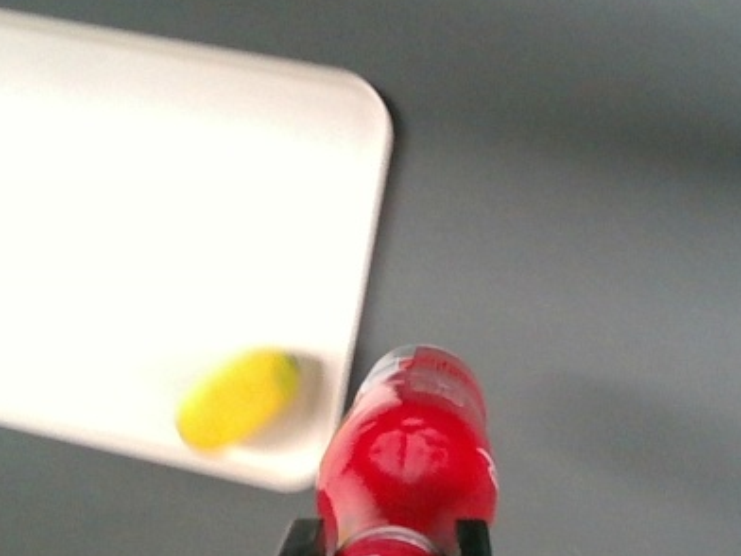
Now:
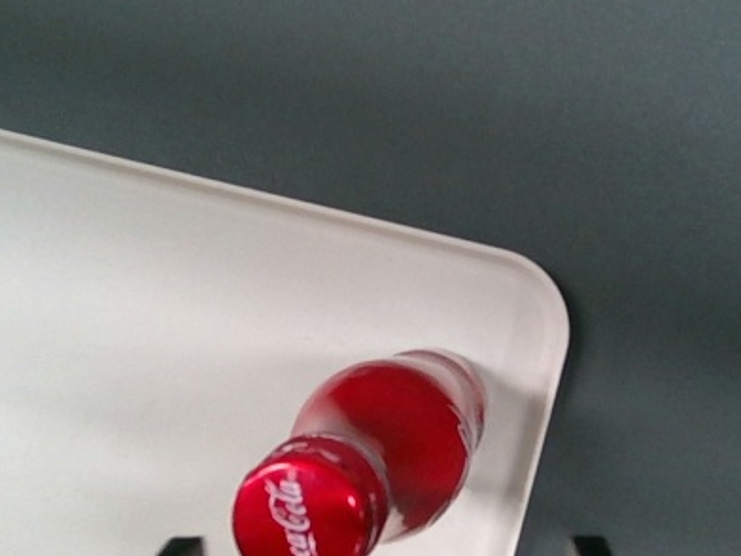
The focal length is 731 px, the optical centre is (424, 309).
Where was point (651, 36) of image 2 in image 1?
out of view
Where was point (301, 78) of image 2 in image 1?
out of view
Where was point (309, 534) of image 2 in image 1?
moved
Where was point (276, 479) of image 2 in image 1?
moved
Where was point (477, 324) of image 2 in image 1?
[332, 129]
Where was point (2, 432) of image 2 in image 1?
[10, 229]
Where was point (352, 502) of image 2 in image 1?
moved
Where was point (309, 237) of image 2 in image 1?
[213, 75]
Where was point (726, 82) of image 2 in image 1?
out of view
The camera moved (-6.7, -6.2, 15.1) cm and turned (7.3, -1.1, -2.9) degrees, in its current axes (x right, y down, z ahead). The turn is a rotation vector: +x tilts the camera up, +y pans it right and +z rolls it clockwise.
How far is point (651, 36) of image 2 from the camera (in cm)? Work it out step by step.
In image 1: out of view, so can't triangulate
Depth by eye ≈ 31.2 cm
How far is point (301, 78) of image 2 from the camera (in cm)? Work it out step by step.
In image 1: out of view, so can't triangulate
Depth by eye ≈ 32.8 cm
